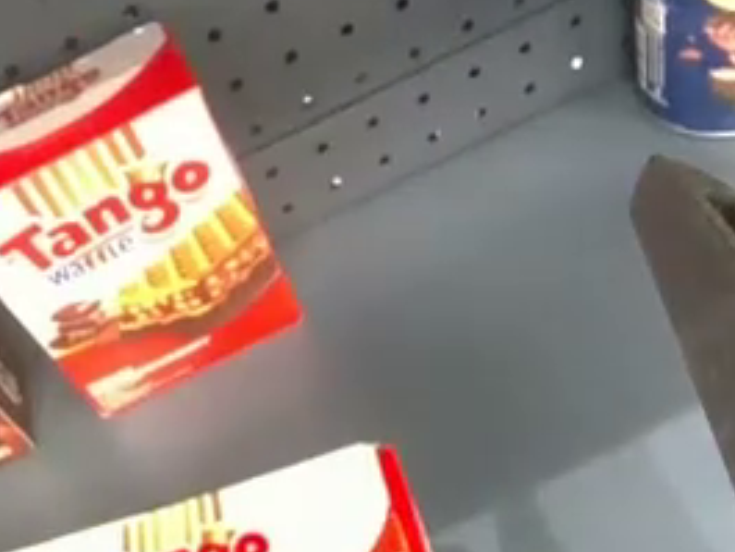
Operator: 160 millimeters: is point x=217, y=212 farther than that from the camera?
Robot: Yes.
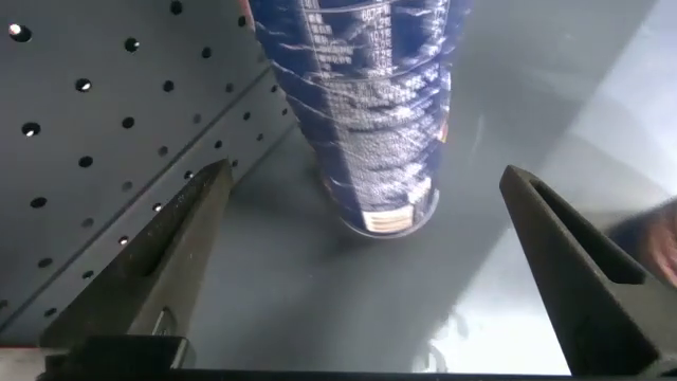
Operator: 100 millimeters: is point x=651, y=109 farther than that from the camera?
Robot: Yes.
